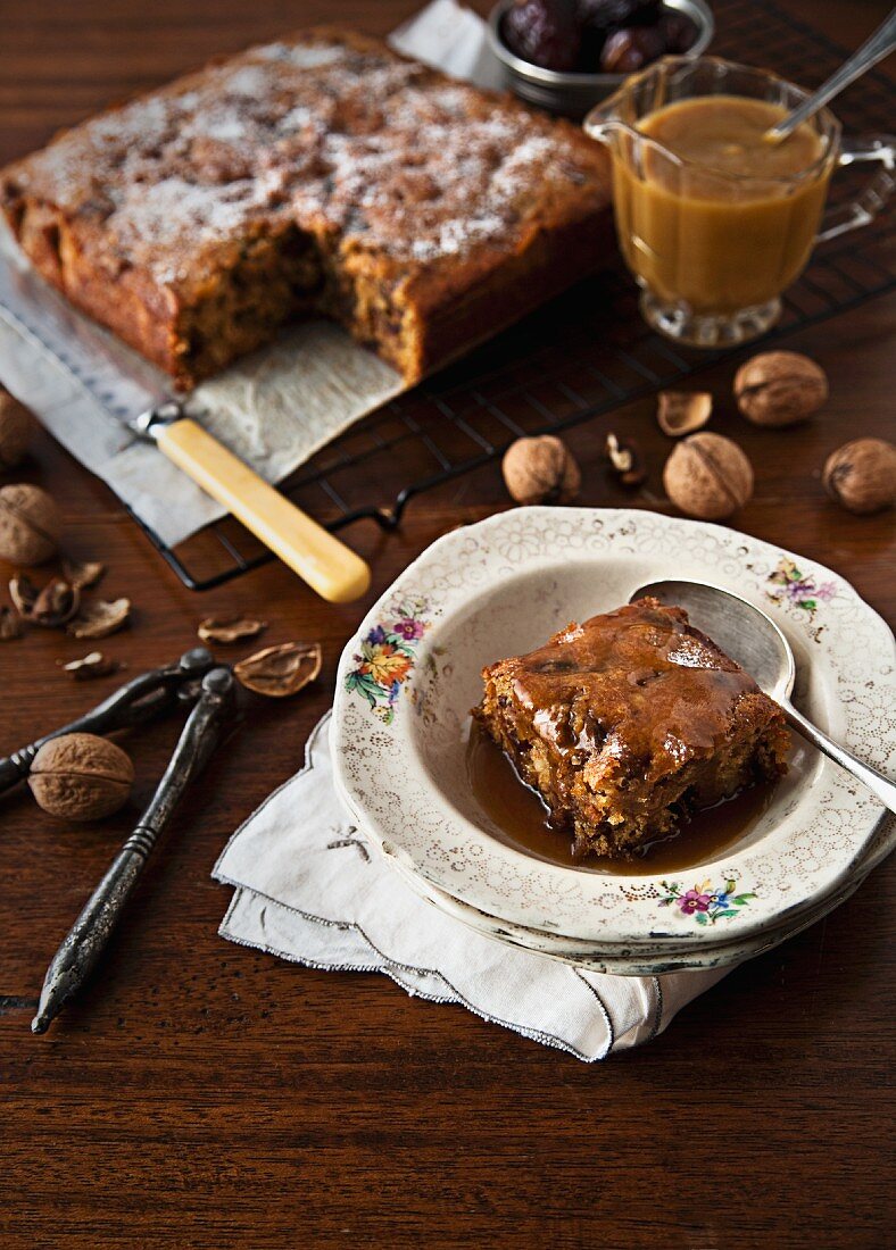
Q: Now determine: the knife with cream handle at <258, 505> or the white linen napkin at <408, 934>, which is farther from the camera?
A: The knife with cream handle
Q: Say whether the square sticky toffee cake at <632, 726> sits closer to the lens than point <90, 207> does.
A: Yes
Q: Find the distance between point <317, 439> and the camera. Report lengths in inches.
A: 36 in
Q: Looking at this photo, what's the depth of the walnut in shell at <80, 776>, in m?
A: 0.71 m
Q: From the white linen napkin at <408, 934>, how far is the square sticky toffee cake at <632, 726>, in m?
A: 0.11 m
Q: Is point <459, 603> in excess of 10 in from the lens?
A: Yes
